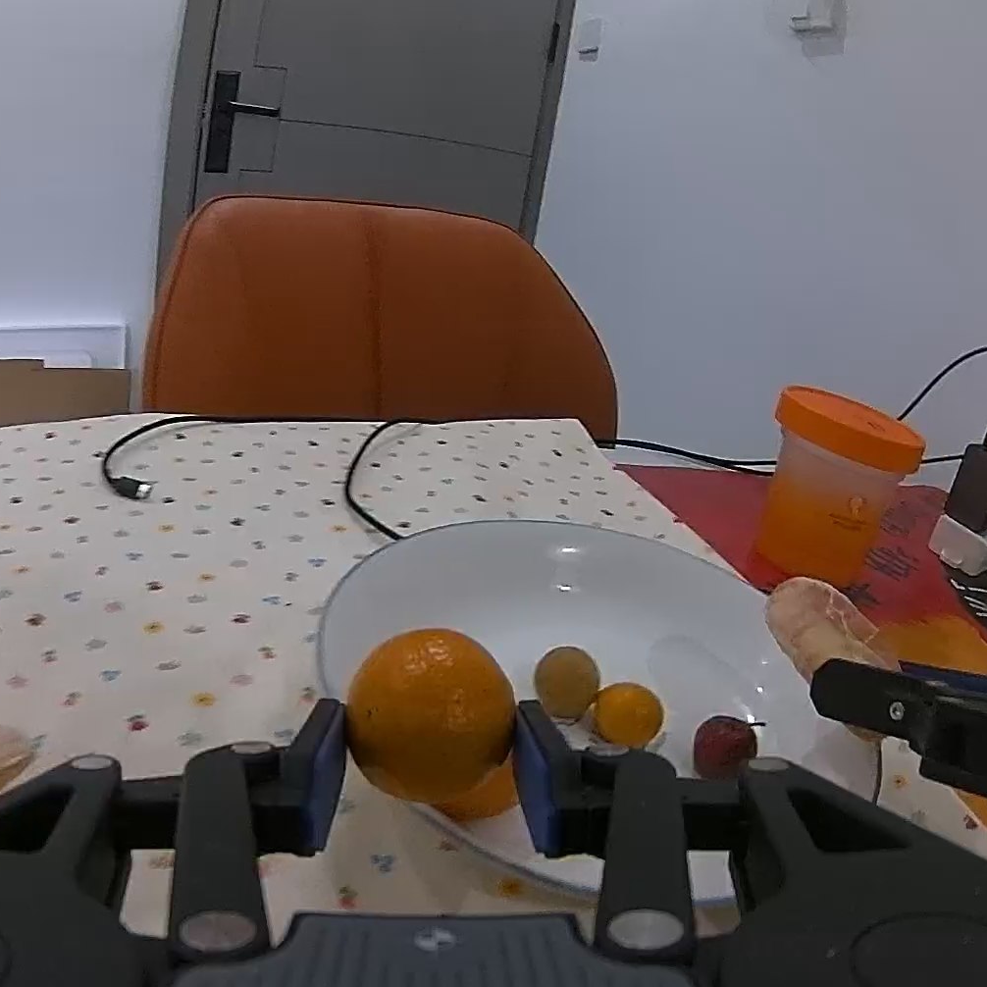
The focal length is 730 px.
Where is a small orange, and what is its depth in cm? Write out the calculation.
Pixel: (432, 705)
Endpoints: (430, 629), (430, 803)
Span in the image = 803 − 629 = 174 px
Actual span ≈ 3.5 cm
Depth = focal length × actual span ÷ span in the image = 730 × 3.5 ÷ 174 = 14.7 cm
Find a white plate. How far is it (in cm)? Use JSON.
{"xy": [666, 622], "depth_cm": 31.0}
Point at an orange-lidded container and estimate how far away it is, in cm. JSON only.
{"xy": [846, 453], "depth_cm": 36.6}
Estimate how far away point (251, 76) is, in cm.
129.7
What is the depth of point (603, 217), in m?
1.395
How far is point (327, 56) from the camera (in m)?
1.325
